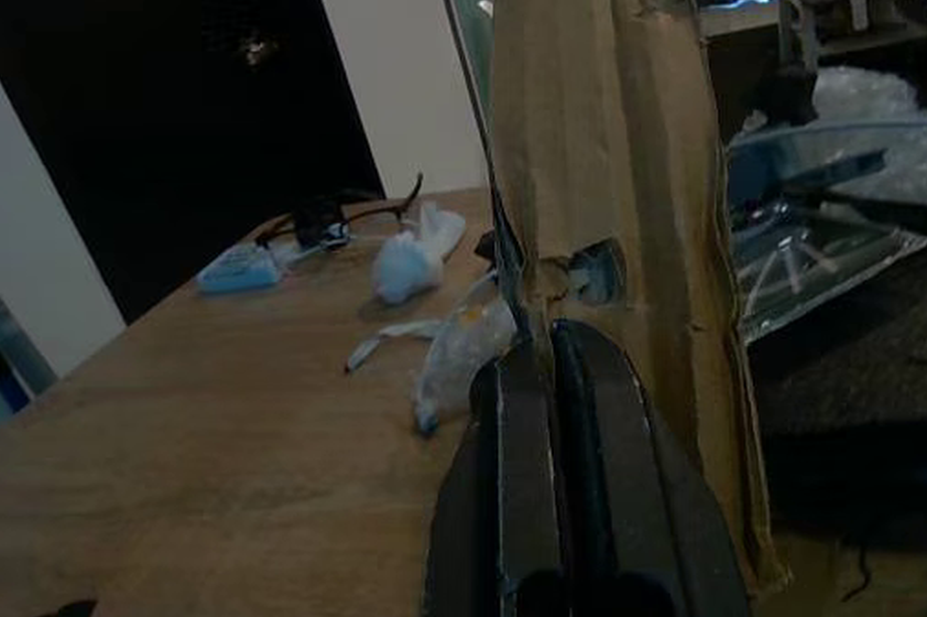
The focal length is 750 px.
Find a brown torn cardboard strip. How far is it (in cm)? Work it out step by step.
Location: (607, 154)
Edges: (525, 277), (727, 242)
Apparent size = √((727 − 525)² + (277 − 242)²) = 205 px
Physical size ≈ 3.6 cm
Distance from the camera = focal length × physical size ÷ apparent size = 750 × 3.6 ÷ 205 = 13.2 cm
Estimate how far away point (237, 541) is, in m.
0.341
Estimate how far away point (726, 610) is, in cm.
6.4
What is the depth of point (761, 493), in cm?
11.9
